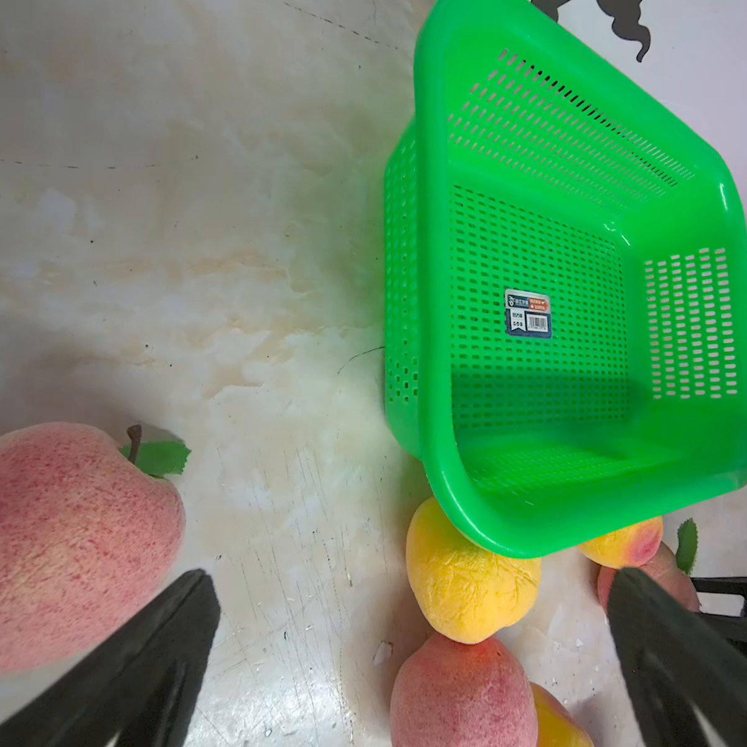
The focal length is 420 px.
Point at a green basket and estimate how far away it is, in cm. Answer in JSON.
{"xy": [579, 418], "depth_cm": 36.8}
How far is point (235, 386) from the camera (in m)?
0.214
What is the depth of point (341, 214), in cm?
25.7
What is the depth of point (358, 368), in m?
0.254
